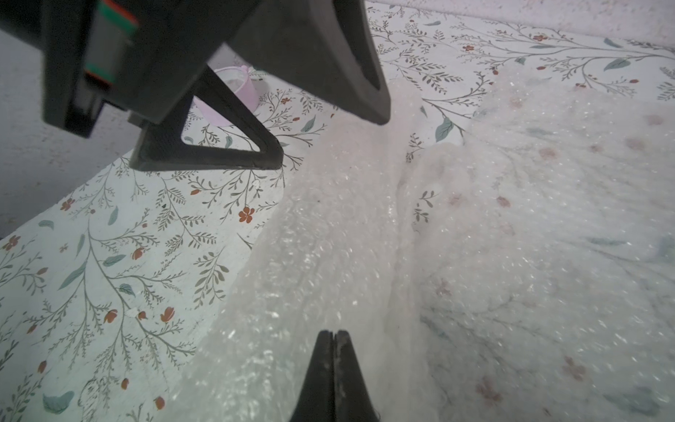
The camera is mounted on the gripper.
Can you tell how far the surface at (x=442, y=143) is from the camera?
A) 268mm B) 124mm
A
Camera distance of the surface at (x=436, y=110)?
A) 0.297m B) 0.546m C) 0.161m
A
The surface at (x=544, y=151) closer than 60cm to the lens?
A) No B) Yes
B
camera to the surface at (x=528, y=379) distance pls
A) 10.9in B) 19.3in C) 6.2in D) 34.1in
C
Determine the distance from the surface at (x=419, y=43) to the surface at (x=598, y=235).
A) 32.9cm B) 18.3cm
A
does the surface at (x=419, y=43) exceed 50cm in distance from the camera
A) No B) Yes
A
